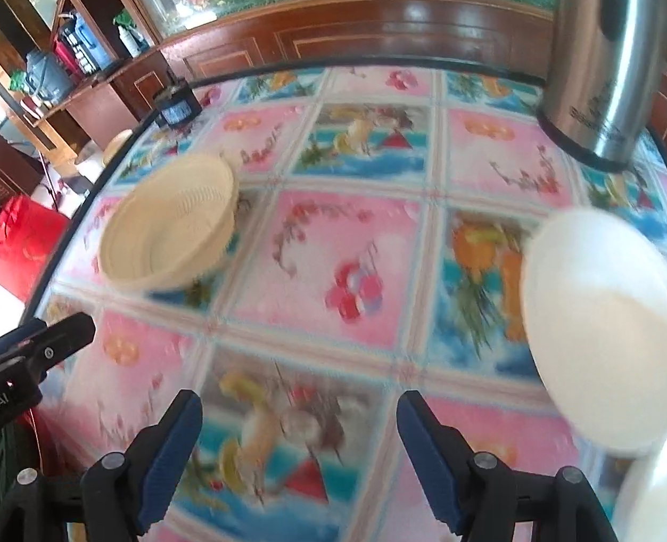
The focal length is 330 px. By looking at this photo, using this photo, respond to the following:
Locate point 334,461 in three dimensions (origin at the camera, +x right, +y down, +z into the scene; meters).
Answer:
(0.003, 0.111, 0.170)

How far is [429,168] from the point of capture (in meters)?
0.273

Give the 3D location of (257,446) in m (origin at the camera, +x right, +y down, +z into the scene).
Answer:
(-0.047, 0.110, 0.181)

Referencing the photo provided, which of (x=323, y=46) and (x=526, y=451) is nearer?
(x=526, y=451)

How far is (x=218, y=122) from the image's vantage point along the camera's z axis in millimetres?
386

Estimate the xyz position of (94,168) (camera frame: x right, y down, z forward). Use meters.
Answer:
(-1.286, -0.615, 1.398)

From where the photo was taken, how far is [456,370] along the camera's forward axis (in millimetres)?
185

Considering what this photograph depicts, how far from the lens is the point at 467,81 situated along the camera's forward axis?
13.39 inches

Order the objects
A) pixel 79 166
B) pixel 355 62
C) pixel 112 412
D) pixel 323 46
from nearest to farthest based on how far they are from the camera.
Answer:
pixel 112 412, pixel 355 62, pixel 323 46, pixel 79 166

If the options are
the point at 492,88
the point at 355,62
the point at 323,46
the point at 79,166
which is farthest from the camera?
the point at 79,166

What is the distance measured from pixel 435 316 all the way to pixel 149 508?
19.0 centimetres

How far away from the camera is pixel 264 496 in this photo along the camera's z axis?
0.164m

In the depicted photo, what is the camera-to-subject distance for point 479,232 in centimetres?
23.2

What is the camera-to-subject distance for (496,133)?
286 mm

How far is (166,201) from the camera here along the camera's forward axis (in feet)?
0.958

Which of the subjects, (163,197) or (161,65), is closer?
(163,197)

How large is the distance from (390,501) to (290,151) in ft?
1.022

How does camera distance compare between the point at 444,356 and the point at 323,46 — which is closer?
the point at 444,356

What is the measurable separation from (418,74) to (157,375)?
44.0 centimetres

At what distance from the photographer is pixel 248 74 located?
17.20 inches

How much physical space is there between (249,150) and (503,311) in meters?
0.291

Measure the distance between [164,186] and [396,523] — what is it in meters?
0.337

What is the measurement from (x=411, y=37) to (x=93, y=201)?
0.995m
